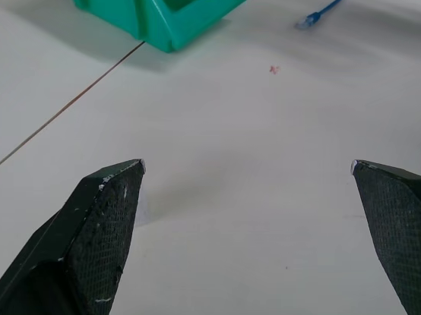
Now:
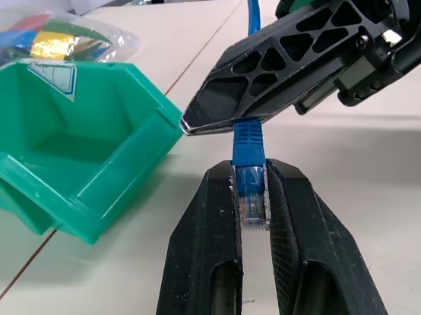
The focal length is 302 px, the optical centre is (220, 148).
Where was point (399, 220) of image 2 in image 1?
[358, 92]
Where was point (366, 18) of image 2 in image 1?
out of view
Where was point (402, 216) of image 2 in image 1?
[360, 90]
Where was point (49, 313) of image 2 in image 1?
[145, 81]
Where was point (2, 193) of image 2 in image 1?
[130, 1]
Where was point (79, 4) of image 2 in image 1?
out of view
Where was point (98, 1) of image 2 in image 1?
out of view
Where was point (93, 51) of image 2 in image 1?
out of view
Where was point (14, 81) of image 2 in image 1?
out of view
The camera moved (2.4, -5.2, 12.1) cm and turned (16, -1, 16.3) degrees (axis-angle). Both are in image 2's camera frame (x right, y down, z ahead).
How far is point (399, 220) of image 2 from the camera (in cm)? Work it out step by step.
Match in image 1: (358, 92)
Lens distortion: small
Corrected for the turn = (358, 92) rotated by (-16, 1, -16.3) degrees = (351, 139)
Shift in y = 139 − 220 = -81 px
Pixels from centre = 139 − 148 = -9 px
Depth = (focal length × move down − pixels from centre × move ahead) / shift = (302 × (-5.2) − (-9) × 12.1) / (-81) = (-1570.4 − (-108.9)) / (-81) = -1461.5 / (-81) = 18.0 cm
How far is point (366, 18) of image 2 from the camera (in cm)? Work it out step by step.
Match in image 1: out of view, so can't triangulate
Estimated depth ≈ 10.9 cm
